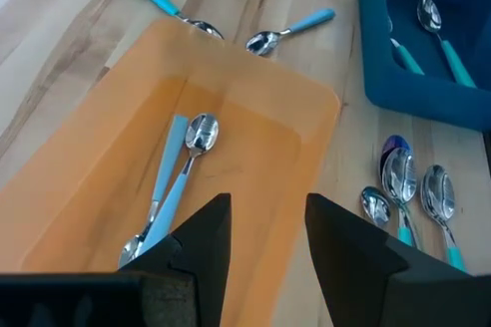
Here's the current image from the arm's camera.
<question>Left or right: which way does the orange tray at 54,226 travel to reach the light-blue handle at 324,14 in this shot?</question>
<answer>right</answer>
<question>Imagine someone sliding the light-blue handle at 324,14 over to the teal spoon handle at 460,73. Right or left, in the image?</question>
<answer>right</answer>
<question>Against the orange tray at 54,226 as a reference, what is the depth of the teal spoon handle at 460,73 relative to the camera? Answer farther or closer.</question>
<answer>farther</answer>
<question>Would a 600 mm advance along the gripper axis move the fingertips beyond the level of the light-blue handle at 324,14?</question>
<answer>yes</answer>
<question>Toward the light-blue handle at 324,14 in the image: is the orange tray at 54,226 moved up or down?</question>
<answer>up</answer>
